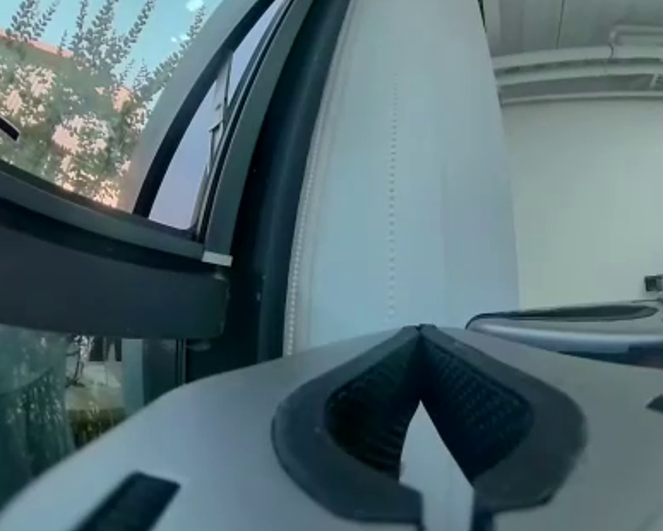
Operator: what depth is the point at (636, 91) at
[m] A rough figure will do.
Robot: Close to 0.70 m.
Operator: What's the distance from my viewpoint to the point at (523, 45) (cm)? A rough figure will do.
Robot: Roughly 106 cm from the viewpoint.
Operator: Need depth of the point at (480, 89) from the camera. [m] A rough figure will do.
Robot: It's 0.19 m away.
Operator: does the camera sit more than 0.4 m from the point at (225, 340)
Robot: no
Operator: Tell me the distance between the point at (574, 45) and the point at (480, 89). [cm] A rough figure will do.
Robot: Roughly 213 cm in a straight line.
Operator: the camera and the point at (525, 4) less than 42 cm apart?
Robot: no
